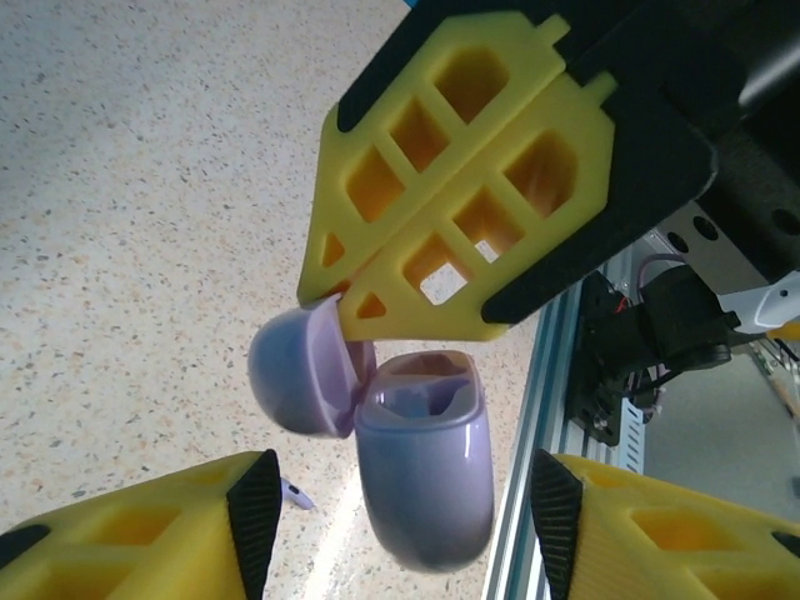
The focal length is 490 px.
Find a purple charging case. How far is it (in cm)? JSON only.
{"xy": [425, 481], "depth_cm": 7.4}
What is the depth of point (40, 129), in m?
0.28
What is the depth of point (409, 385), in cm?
8.7
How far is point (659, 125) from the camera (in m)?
0.07
